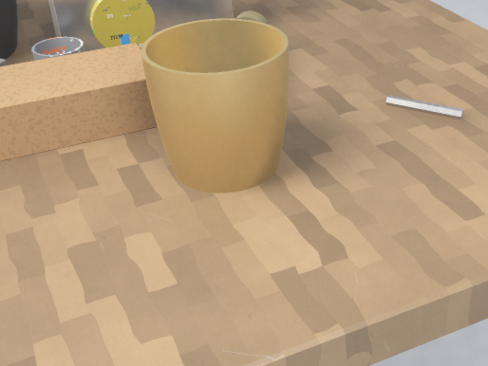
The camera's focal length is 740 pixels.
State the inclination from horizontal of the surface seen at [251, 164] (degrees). 80
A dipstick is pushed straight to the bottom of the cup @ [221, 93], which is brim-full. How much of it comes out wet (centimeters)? 7
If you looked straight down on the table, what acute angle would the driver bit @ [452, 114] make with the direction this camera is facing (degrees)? 56
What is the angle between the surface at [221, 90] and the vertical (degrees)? 1
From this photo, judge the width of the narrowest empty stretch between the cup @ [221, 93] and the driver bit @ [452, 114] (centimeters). 9
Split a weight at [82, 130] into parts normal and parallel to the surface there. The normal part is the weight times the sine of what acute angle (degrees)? 0
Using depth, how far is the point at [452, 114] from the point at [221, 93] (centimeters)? 18
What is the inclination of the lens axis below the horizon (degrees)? 32
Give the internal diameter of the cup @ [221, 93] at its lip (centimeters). 8
